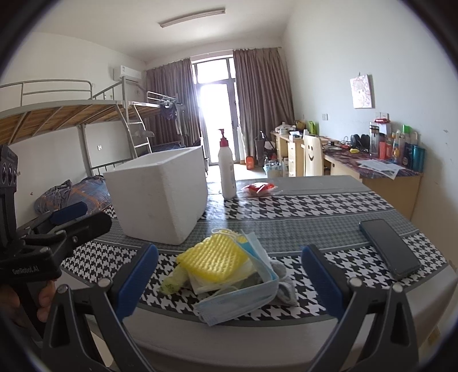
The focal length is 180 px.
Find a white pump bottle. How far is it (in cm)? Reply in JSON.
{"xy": [225, 169], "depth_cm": 47.0}
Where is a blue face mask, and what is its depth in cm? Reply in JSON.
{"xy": [243, 298], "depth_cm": 16.3}
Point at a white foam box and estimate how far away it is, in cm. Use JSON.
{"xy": [160, 188], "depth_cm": 27.7}
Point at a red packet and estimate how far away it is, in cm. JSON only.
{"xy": [259, 188], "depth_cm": 49.9}
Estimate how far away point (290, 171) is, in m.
2.139
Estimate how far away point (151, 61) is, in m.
3.102
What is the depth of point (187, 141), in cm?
380.3
